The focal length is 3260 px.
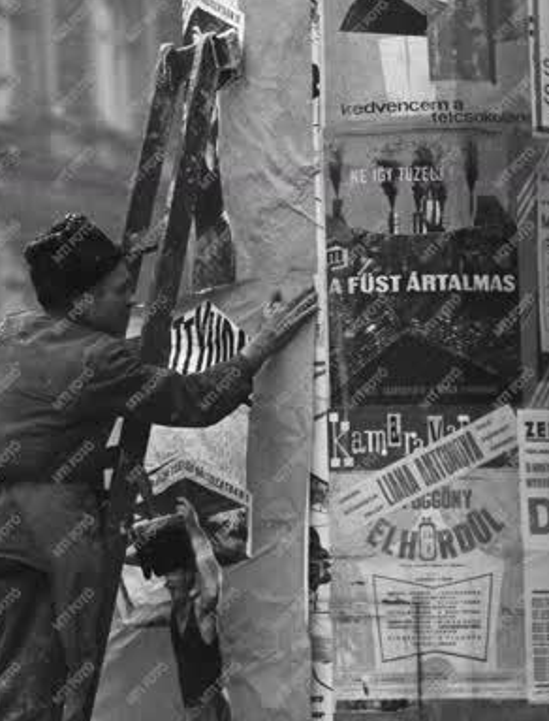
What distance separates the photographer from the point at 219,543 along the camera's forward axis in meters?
7.70

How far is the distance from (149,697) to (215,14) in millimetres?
1656

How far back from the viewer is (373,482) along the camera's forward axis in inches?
295

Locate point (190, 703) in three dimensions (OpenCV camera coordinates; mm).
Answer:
(-196, 802, 7628)

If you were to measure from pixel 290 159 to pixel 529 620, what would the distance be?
1222 mm

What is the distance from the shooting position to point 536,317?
761 centimetres

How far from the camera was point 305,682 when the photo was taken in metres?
7.46

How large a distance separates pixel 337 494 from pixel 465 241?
66 cm

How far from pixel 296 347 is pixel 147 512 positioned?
0.59 meters

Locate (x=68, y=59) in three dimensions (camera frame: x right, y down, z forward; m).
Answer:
(-2.77, -4.05, 44.08)

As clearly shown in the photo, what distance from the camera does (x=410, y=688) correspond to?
24.3 feet

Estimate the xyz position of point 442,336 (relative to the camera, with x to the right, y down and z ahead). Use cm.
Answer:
(39, -6, 755)

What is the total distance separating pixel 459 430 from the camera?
7520 millimetres

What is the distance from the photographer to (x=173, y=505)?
7842 millimetres

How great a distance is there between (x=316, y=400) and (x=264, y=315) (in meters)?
0.25

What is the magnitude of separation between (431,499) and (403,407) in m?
0.23

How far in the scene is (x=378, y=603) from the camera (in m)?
7.46

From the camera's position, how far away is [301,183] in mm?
7676
